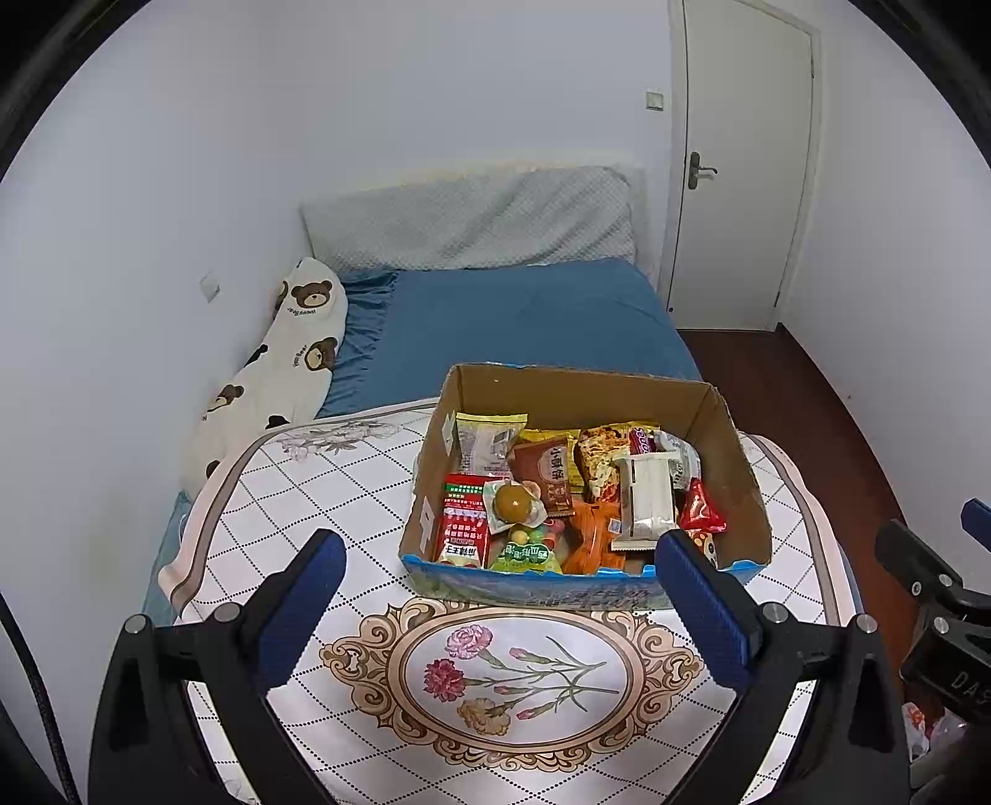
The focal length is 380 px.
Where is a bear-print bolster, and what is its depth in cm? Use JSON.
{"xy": [291, 353], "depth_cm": 113.7}
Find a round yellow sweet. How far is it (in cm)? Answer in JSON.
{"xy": [513, 503], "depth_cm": 37.9}
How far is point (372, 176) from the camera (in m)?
1.342
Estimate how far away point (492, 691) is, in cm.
30.0
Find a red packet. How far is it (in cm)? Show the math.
Pixel: (461, 526)
Edge pixels: (441, 516), (487, 524)
Size in the image = √((487 − 441)² + (524 − 516)²) = 47 px
Real size ≈ 5.0 cm
Distance = focal length × real size ÷ size in the image = 380 × 5.0 ÷ 47 = 40.4 cm
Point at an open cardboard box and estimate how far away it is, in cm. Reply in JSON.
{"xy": [582, 387], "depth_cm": 45.0}
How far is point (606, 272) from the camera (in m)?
1.462
